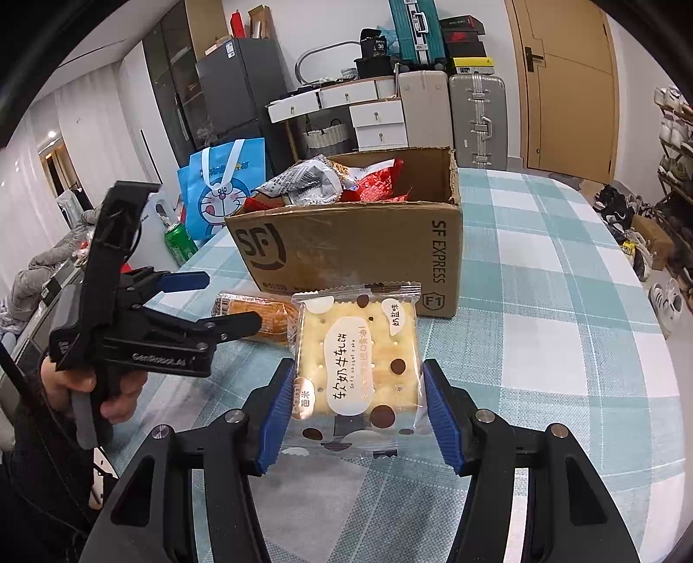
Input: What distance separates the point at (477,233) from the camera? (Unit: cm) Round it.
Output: About 33cm.
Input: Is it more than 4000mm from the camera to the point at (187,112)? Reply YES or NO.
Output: NO.
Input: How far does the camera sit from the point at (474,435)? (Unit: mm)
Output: About 70mm.
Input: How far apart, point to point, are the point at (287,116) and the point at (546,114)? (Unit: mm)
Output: About 2150mm.
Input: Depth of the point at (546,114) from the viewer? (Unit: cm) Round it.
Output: About 138cm.
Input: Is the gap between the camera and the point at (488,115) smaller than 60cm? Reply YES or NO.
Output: NO.
